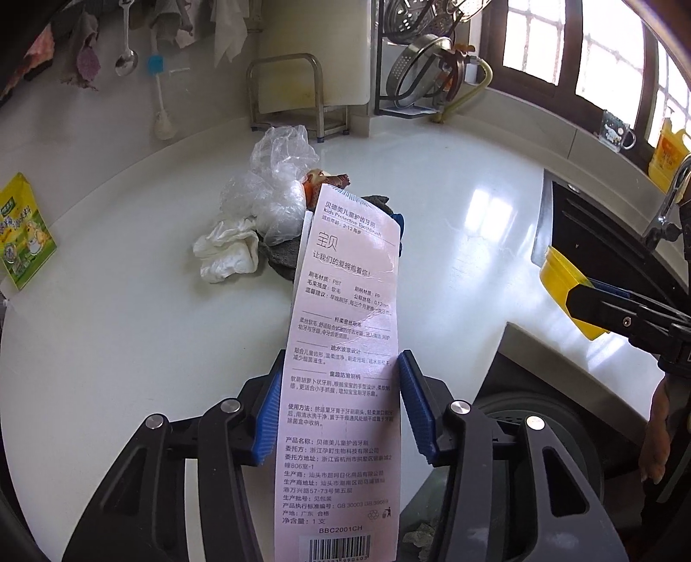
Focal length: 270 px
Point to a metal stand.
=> [298, 95]
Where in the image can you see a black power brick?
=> No black power brick in view
